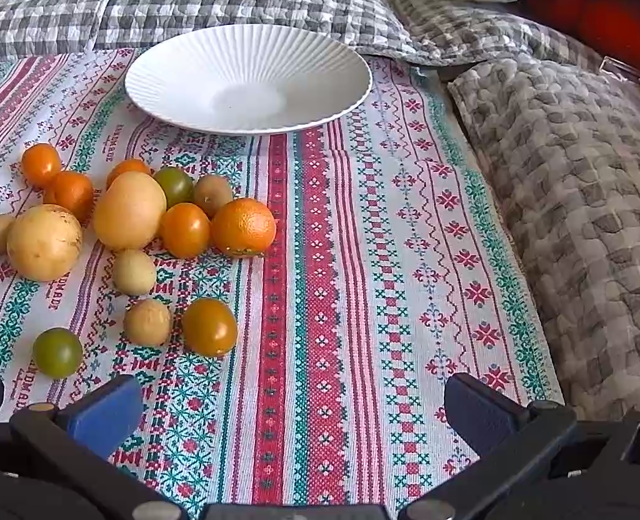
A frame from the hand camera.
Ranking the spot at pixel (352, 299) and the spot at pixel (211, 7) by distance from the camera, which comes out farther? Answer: spot at pixel (211, 7)
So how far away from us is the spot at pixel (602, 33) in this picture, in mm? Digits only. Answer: 478
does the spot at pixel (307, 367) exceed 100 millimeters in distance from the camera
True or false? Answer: True.
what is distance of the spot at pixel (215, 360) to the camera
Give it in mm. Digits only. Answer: 240
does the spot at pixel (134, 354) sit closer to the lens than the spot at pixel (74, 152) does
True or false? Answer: True.
